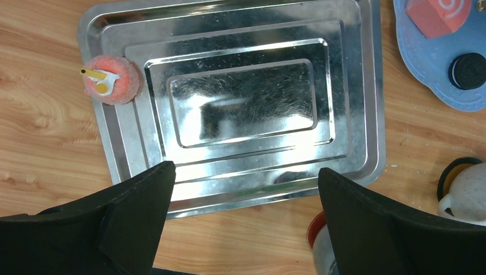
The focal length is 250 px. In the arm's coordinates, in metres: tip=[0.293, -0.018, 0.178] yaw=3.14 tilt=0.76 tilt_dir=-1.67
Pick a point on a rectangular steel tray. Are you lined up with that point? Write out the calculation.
Rectangular steel tray: at (255, 109)
Spot straight below the gripper: (235, 139)
Error right in the image: about 0.025 m
Error up in the image: about 0.038 m
Image right, in the arm's axes = (cos(yaw), sin(yaw)) = (cos(3.14), sin(3.14)) = (-1.000, 0.002)
Image up, in the arm's axes = (-sin(yaw), cos(yaw)) = (-0.002, -1.000)
Move = error right * image right + error up * image up = 0.025 * (-1.000, 0.002) + 0.038 * (-0.002, -1.000) = (-0.025, -0.038) m
Goal = tip + move = (0.293, -0.018) + (-0.025, -0.038) = (0.268, -0.056) m
Distance to move = sqrt((-0.025)^2 + (-0.038)^2) = 0.045 m
Lined up (within 0.02 m)? 0.045 >= 0.02, so no
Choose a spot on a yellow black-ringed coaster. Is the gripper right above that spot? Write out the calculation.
Yellow black-ringed coaster: at (463, 162)
Spot straight below the gripper: (235, 139)
Error right in the image: about 0.323 m
Error up in the image: about -0.032 m
Image right, in the arm's axes = (cos(yaw), sin(yaw)) = (cos(3.14), sin(3.14)) = (-1.000, 0.002)
Image up, in the arm's axes = (-sin(yaw), cos(yaw)) = (-0.002, -1.000)
Move = error right * image right + error up * image up = 0.323 * (-1.000, 0.002) + (-0.032) * (-0.002, -1.000) = (-0.323, 0.033) m
Goal = tip + move = (0.293, -0.018) + (-0.323, 0.033) = (-0.030, 0.015) m
Distance to move = sqrt((-0.323)^2 + 0.033^2) = 0.325 m
Lined up (within 0.02 m)? 0.325 >= 0.02, so no
